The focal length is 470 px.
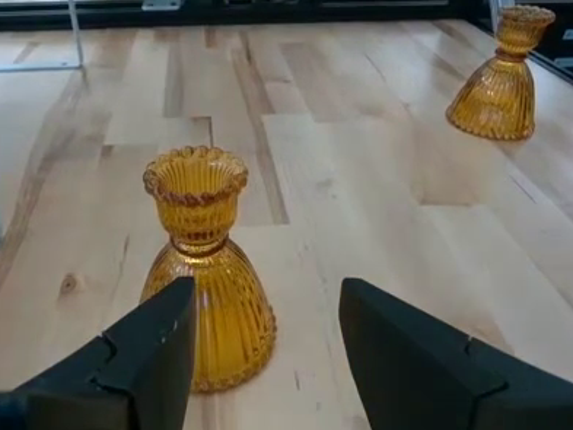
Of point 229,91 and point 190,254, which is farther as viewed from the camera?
point 229,91

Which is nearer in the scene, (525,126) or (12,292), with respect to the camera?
(12,292)

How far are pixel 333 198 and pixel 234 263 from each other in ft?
0.477

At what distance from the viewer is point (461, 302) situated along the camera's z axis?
0.256 meters

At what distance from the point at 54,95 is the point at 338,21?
40.9 centimetres

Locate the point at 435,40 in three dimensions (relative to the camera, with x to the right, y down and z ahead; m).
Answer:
(0.185, -0.221, 0.621)

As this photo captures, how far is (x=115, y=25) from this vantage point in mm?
620

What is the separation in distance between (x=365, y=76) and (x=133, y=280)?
1.178ft

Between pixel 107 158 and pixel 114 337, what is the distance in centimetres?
30.7

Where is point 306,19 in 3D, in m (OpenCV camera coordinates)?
(0.027, -0.272, 0.663)

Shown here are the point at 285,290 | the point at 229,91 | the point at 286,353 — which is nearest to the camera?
the point at 286,353

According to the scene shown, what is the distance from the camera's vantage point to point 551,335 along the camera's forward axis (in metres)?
0.243

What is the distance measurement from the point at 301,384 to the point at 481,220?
6.83 inches

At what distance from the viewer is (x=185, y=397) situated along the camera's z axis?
0.303 feet

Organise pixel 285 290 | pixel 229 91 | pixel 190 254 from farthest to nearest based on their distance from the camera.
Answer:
pixel 229 91 → pixel 285 290 → pixel 190 254

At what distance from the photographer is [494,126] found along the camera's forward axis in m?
0.404

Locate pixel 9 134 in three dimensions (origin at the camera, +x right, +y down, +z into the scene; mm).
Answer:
(-233, -68, 371)

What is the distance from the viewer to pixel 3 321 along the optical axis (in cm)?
21.9

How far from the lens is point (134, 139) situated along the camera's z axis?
0.378 m

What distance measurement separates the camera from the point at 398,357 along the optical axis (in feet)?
0.266

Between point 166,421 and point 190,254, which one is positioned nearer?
point 166,421

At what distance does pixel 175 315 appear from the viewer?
8.2 cm

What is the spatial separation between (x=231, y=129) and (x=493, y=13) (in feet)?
1.320
